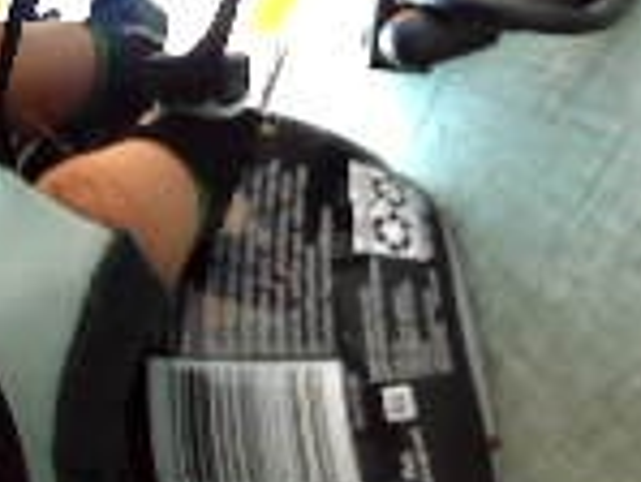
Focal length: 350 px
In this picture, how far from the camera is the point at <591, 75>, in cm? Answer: Approximately 4.4 cm.
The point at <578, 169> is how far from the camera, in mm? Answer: Roughly 47 mm.
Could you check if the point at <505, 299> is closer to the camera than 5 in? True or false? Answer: true
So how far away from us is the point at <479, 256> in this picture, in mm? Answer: That's 74 mm.
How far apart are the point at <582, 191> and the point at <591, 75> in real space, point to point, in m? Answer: 0.023 m or so.
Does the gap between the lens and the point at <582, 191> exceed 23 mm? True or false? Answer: true
